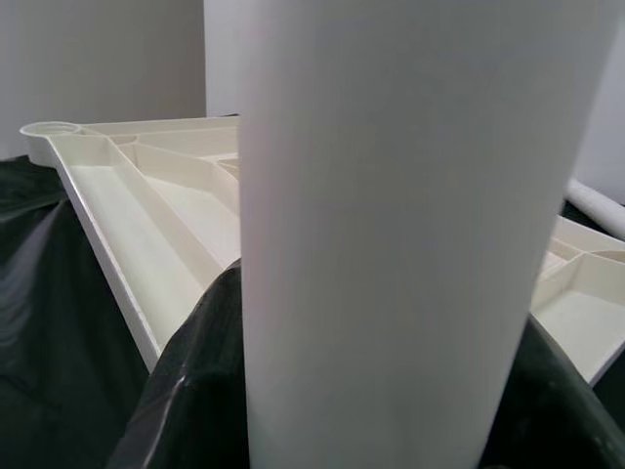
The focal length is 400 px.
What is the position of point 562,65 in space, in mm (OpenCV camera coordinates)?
(28, -18, 44)

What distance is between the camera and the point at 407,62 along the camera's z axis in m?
0.042

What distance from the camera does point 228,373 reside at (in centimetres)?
5.6

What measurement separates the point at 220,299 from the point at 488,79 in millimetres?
51

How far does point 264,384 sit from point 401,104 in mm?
41

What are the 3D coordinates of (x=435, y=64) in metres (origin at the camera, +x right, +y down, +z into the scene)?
(0.013, -0.018, 0.042)

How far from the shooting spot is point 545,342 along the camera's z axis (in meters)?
0.063

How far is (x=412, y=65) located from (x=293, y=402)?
45 mm

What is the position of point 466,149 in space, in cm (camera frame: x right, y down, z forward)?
(1.8, -1.0, 4.6)

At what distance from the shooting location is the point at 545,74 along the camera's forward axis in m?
0.044

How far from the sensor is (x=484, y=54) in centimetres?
4.2

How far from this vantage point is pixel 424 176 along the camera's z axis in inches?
1.86

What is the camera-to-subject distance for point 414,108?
44 millimetres

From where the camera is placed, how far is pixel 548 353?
61 mm

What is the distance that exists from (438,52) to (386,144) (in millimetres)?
11

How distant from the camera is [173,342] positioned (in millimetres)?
63
